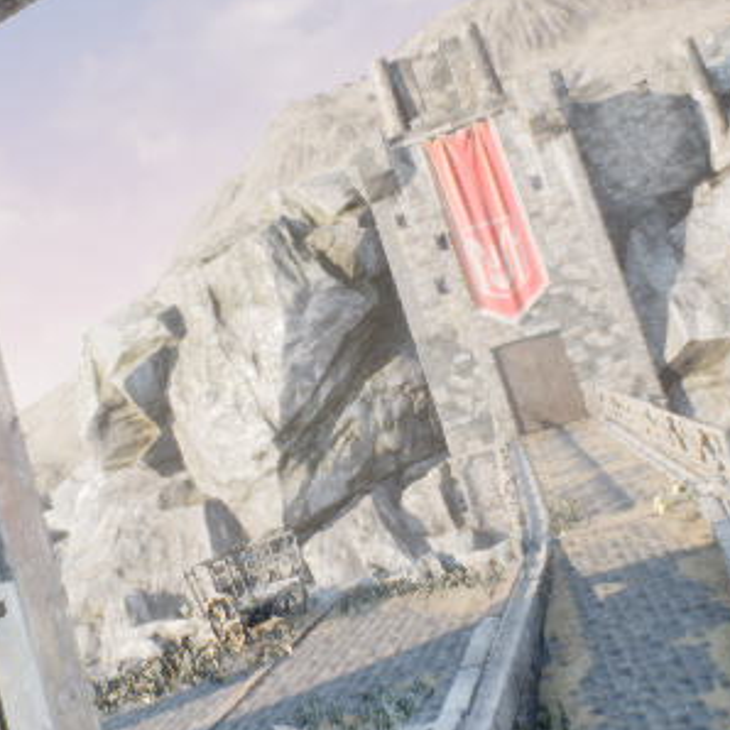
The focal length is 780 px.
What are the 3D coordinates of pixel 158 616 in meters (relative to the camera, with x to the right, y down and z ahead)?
(-9.26, 10.99, 34.54)

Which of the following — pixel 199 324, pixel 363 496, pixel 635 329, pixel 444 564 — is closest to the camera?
pixel 444 564

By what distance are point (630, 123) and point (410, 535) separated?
21.1 meters

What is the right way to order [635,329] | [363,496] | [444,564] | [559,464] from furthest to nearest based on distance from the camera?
[363,496]
[635,329]
[559,464]
[444,564]

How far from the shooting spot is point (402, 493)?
3640 centimetres

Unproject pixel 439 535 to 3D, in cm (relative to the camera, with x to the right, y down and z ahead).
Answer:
(306, 723, 3471)

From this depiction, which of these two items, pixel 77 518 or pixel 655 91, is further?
pixel 77 518

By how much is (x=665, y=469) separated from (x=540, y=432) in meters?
14.5

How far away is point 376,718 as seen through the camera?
10.4 meters

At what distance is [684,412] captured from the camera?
34.1 m

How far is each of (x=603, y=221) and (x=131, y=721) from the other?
100ft

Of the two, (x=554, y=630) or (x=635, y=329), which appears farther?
(x=635, y=329)

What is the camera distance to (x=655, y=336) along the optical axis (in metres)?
34.7

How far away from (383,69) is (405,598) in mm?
31192

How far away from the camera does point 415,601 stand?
1541 cm

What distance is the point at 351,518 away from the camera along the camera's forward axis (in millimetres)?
35610

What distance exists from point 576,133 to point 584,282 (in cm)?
777

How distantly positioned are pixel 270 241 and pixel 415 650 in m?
27.5

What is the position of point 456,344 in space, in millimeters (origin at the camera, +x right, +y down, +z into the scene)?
(3884, -1017, 34923)

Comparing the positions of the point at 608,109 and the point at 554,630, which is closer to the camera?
the point at 554,630

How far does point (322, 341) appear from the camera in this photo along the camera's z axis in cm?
3617

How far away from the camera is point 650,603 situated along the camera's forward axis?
13480mm

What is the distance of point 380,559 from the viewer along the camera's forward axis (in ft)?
112
